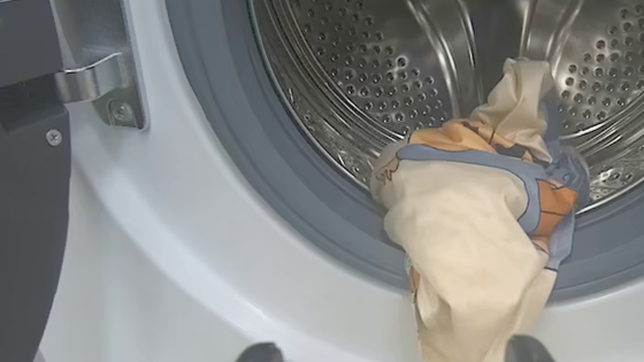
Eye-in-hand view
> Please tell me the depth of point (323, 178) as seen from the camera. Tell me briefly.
The depth is 350 millimeters.
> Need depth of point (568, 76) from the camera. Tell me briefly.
About 555 millimeters.
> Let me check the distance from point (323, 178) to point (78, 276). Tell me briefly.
approx 165 millimeters
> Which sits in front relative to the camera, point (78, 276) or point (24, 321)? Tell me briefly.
That's point (24, 321).
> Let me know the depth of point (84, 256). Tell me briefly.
The camera is 358 millimeters from point (84, 256).
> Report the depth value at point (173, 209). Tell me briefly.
346 millimeters, roughly.
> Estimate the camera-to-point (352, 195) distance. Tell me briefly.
About 364 millimeters.
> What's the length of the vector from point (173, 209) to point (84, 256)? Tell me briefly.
Best guess: 64 millimeters.
